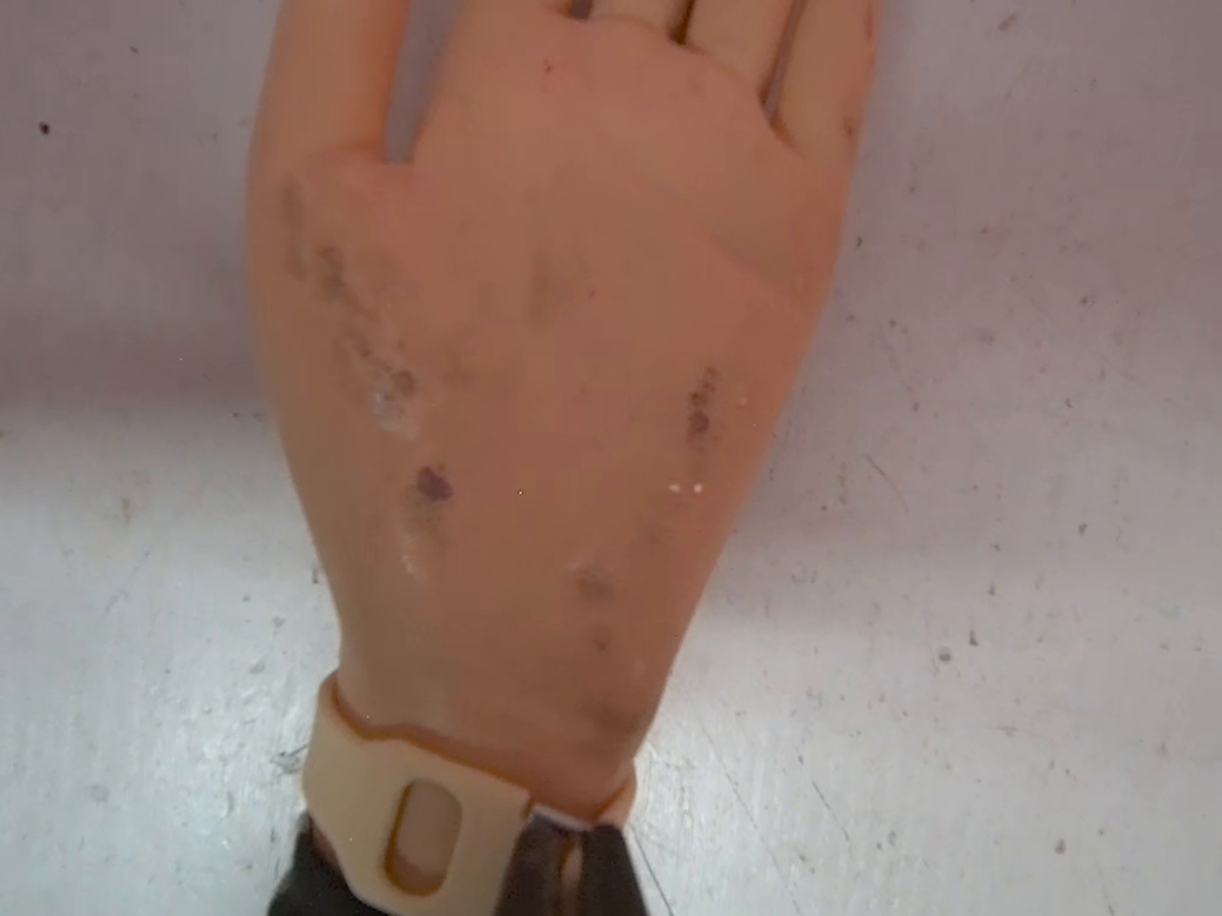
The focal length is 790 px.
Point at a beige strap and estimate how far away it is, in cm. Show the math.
Position in the image: (360, 771)
Opposite edges: (366, 902), (447, 759)
Size in the image = √((447 − 366)² + (902 − 759)²) = 164 px
Actual size ≈ 2.3 cm
Distance from the camera = focal length × actual size / size in the image = 790 × 2.3 / 164 = 11.1 cm
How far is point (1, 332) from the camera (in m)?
0.14
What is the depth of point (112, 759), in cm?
15.1
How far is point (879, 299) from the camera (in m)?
0.14
